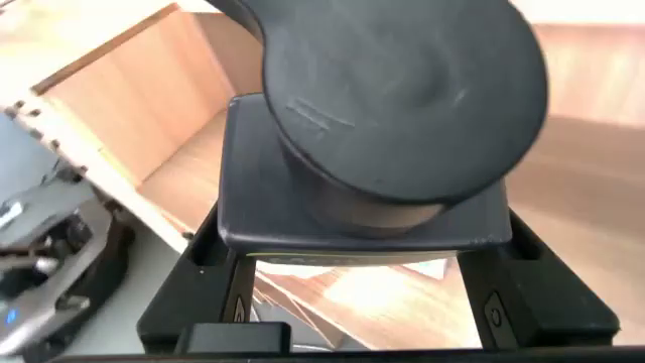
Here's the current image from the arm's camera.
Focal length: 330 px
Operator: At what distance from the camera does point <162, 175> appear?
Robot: 739 mm
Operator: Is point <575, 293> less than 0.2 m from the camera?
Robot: Yes
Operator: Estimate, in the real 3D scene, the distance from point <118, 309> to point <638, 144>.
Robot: 1720 mm
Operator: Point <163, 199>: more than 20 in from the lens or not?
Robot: Yes
